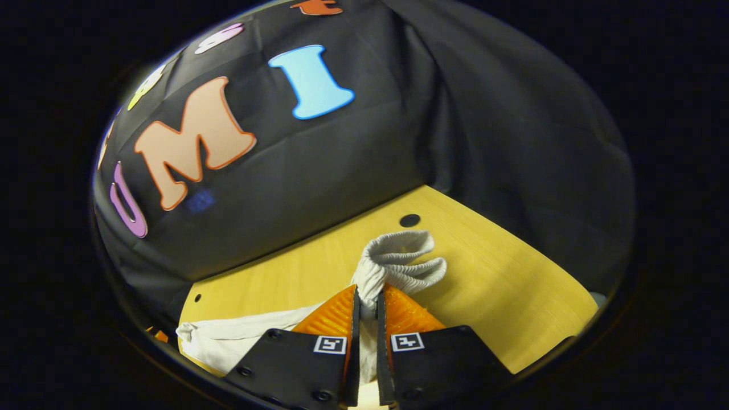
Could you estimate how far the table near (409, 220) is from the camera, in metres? 0.484
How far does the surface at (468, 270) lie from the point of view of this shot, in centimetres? 27.3
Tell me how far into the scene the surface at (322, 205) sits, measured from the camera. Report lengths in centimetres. 51.4
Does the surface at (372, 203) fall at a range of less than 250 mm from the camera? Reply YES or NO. NO
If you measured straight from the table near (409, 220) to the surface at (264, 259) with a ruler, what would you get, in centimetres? 48.8
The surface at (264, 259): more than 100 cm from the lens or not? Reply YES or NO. NO
